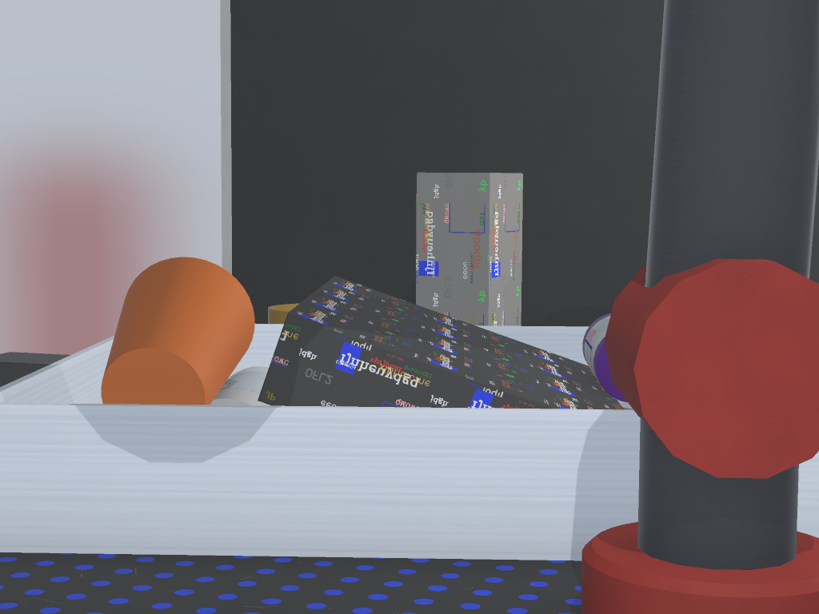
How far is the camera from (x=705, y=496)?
0.548m

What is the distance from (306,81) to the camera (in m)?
1.451

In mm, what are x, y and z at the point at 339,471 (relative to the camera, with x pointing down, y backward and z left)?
(81, -689, 35)

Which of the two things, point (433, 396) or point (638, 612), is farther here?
point (433, 396)

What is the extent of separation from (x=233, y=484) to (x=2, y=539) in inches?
4.74

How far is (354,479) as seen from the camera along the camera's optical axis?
689mm

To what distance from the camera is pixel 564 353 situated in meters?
1.077

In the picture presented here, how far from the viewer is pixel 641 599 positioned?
1.775 feet

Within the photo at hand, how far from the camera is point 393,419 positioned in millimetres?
686

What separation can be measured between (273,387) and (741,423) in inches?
11.47

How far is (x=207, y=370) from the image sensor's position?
2.431ft

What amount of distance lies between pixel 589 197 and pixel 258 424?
0.747 meters

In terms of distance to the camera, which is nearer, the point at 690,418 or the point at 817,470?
the point at 690,418

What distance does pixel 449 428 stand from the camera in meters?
0.686

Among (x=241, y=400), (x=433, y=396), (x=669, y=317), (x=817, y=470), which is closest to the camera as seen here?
(x=669, y=317)

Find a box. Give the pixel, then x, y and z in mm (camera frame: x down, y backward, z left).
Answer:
(470, 246), at (-52, -1192, -52)

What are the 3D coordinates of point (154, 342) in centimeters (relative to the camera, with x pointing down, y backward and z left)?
(1.9, -72.9, 13.3)

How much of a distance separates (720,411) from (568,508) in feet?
0.570
